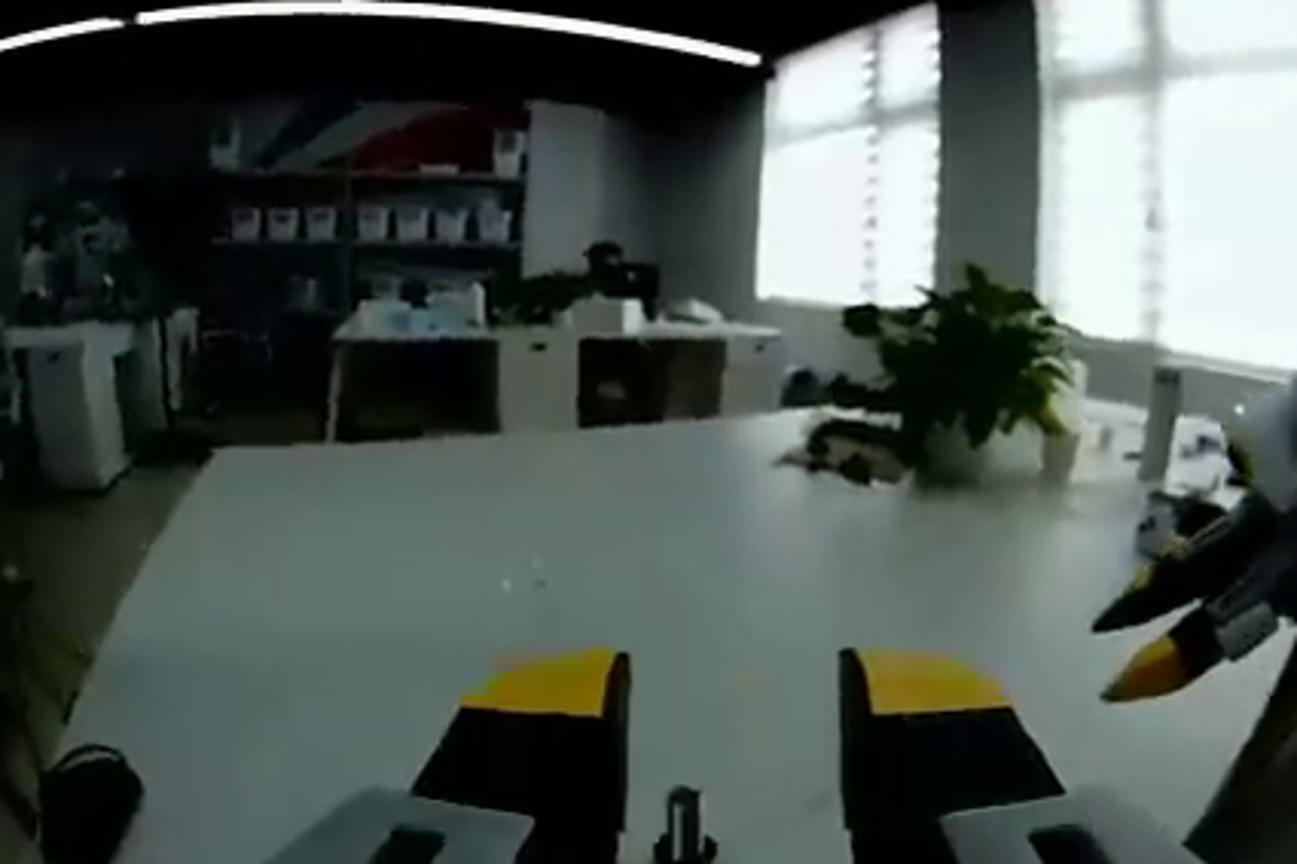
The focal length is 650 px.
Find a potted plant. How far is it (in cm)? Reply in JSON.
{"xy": [978, 355], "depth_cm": 100.6}
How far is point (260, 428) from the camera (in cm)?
346.9
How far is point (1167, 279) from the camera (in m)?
2.15
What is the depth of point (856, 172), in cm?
386.8
